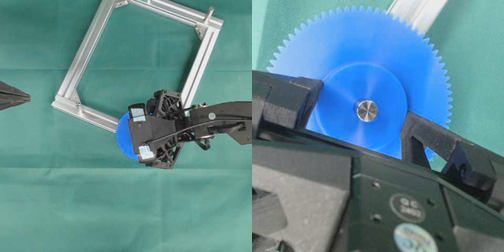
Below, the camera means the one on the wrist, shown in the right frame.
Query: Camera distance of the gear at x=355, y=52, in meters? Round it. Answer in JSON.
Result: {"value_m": 0.17}
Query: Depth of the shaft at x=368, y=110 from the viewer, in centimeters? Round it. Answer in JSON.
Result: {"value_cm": 18}
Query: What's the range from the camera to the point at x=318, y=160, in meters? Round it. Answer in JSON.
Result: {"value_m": 0.10}
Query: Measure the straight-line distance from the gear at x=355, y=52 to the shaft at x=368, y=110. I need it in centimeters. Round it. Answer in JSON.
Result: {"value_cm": 3}
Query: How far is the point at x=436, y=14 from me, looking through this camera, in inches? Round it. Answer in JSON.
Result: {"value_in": 10}
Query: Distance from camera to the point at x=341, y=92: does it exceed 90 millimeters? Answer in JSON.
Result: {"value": true}
